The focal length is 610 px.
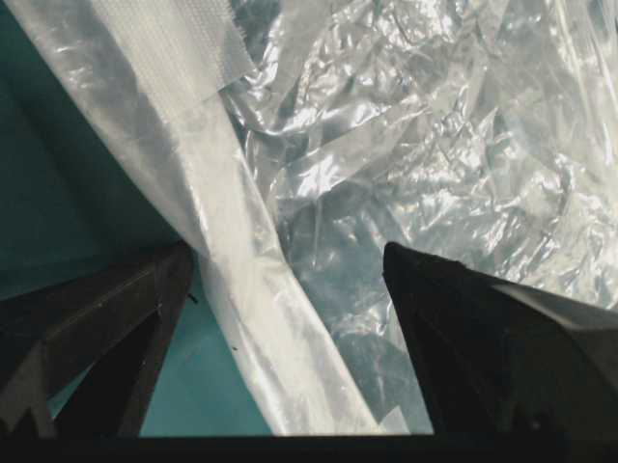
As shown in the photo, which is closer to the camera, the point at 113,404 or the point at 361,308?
the point at 113,404

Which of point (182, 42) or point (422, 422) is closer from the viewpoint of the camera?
point (182, 42)

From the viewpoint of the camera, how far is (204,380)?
0.564ft

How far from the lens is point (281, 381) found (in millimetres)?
180

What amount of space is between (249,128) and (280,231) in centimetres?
3.1

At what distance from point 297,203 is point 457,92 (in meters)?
0.070

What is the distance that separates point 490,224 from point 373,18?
0.084 meters

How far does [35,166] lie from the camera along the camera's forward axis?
13.9 cm

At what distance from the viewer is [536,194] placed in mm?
230

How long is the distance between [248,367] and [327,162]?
0.209ft

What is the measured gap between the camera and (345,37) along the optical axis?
17.9 centimetres

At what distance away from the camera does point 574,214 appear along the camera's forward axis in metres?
0.242

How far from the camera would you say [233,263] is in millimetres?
163

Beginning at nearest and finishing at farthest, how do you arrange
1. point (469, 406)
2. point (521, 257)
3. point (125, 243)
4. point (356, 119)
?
point (469, 406) → point (125, 243) → point (356, 119) → point (521, 257)

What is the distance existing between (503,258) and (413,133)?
6.5 cm

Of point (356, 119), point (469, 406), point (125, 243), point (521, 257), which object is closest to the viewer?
point (469, 406)

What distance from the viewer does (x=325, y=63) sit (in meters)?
0.177

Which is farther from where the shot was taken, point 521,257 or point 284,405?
point 521,257

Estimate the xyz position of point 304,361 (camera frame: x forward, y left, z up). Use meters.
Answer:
(0.184, -0.002, -0.040)

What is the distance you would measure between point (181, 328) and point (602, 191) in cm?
18.2

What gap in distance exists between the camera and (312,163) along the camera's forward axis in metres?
0.179

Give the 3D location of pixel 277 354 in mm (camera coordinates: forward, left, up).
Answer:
(179, 6, -37)

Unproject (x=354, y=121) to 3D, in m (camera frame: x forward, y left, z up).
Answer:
(0.184, -0.017, 0.032)
